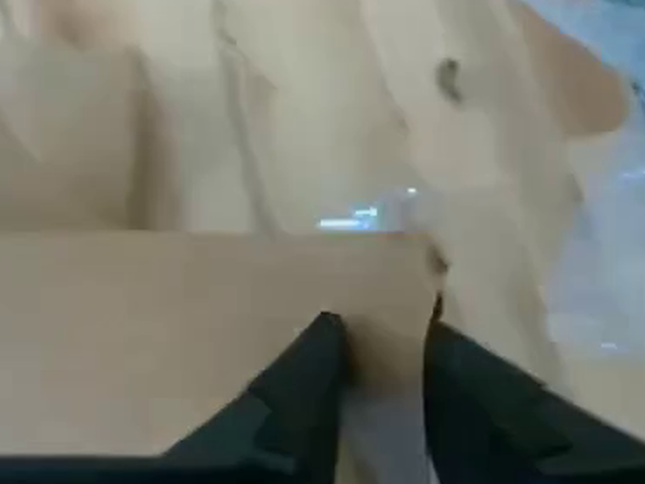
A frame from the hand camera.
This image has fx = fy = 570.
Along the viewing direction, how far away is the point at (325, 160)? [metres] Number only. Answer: 0.356
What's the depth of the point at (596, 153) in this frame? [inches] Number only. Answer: 13.9
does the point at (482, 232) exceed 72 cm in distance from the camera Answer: Nope.
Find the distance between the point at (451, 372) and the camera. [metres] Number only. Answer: 0.080
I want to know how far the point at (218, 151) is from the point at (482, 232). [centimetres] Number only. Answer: 17.2
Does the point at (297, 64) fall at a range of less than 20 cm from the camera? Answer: Nope.
